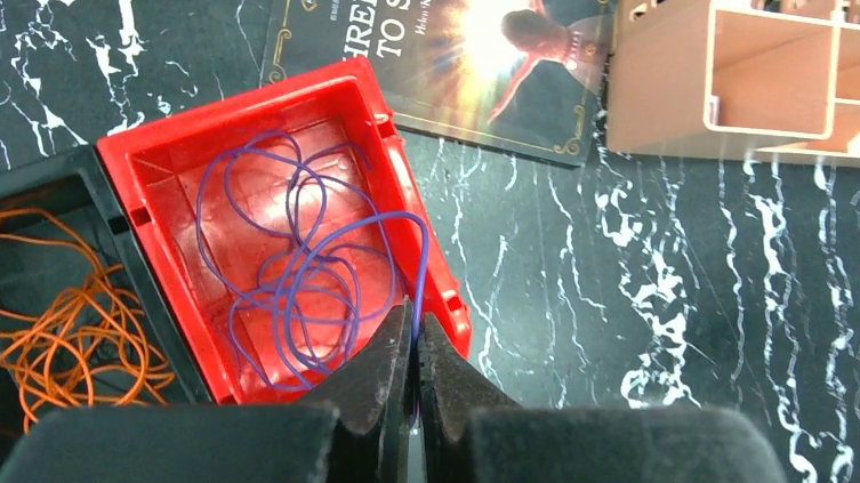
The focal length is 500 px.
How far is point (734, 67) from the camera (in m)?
0.329
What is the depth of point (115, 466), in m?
0.031
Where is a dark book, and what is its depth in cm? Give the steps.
Position in the image: (484, 50)
Endpoints: (271, 23), (601, 74)
Apparent size = sqrt((601 - 271)^2 + (74 - 23)^2) = 334 px
Actual size ≈ 20.8 cm
Depth = focal length * actual size / apparent size = 500 * 20.8 / 334 = 31.1 cm
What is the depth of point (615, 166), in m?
0.343
